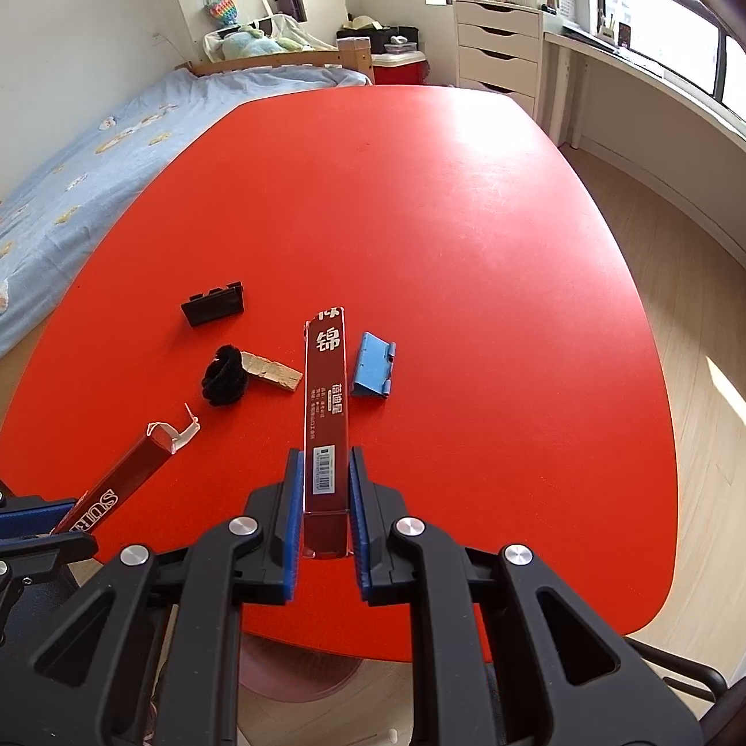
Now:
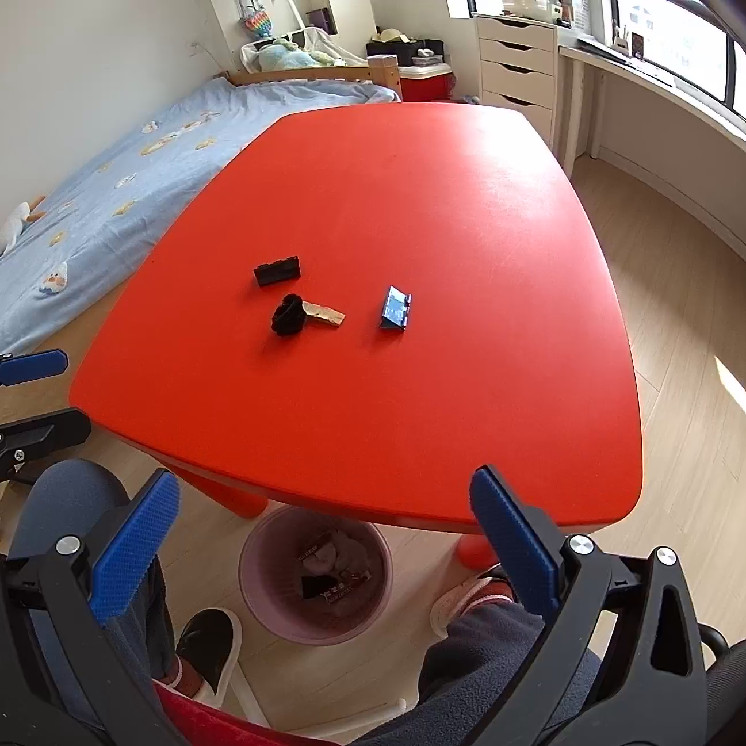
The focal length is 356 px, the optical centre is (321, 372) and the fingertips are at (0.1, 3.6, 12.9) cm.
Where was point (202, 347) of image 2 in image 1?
[122, 413]
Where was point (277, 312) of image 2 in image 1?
[208, 373]
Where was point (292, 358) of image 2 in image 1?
[230, 441]
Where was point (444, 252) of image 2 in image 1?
[437, 273]
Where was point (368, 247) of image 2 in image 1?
[334, 266]
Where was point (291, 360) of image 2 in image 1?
[229, 444]
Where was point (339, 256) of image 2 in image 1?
[296, 281]
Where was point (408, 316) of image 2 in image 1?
[392, 377]
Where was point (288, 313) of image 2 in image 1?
[222, 376]
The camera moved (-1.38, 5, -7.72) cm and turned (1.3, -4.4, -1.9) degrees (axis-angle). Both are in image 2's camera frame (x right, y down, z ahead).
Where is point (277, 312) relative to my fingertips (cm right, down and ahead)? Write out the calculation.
In image 1: (208, 373)
Lens distortion: small
Without the rotation = (208, 373) rotated by (-1.3, 4.4, 1.9) degrees = (237, 378)
Parallax in y = 378 - 312 = 66 px
Pixels from centre = 378 - 372 = 6 px
Depth = (focal length × move down - pixels from centre × move ahead) / parallax = (356 × 5 - 6 × (-7.72)) / 66 = (1780 - (-46.32)) / 66 = 1826.32 / 66 = 27.7 cm
Right of the camera = (x - centre x) × depth / focal length = (277 - 321) × 27.7 / 356 = -3.4 cm
Down from the camera = (y - centre y) × depth / focal length = (312 - 372) × 27.7 / 356 = -4.7 cm
Offset = (right, down, depth) - fingertips = (-3.4, -4.7, 27.7) - (0.1, 3.6, 12.9) = (-3.5, -8.3, 14.8) cm
Is that point where the fingertips would close? no
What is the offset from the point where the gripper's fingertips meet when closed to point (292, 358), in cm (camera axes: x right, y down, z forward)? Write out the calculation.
In image 1: (230, 441)
Lens distortion: small
Without the rotation = (230, 441) rotated by (-1.3, 4.4, 1.9) degrees = (256, 446)
Parallax in y = 446 - 358 = 88 px
Pixels from centre = 446 - 372 = 74 px
Depth = (focal length × move down - pixels from centre × move ahead) / parallax = (356 × 5 - 74 × (-7.72)) / 88 = (1780 - (-571.28)) / 88 = 2351.28 / 88 = 26.7 cm
Right of the camera = (x - centre x) × depth / focal length = (292 - 321) × 26.7 / 356 = -2.2 cm
Down from the camera = (y - centre y) × depth / focal length = (358 - 372) × 26.7 / 356 = -1.1 cm
Offset = (right, down, depth) - fingertips = (-2.2, -1.1, 26.7) - (0.1, 3.6, 12.9) = (-2.3, -4.7, 13.8) cm
Is that point where the fingertips would close? no
